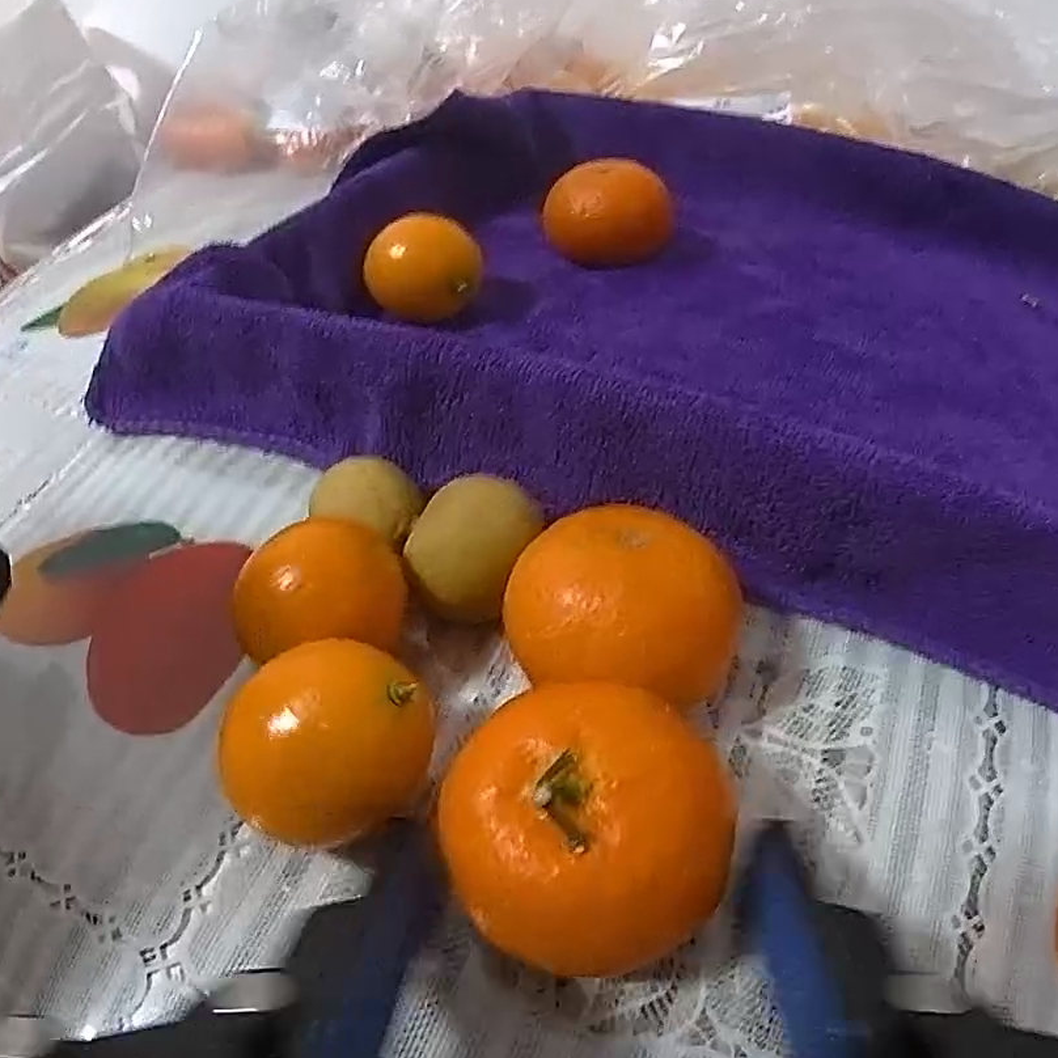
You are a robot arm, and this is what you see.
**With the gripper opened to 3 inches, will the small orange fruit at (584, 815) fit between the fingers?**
yes

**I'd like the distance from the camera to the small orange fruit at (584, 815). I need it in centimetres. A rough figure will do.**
The depth is 10 centimetres.

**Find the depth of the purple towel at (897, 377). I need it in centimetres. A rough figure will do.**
The camera is 20 centimetres from the purple towel at (897, 377).

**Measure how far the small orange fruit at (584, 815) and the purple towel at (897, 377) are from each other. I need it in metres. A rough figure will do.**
It comes to 0.17 metres.

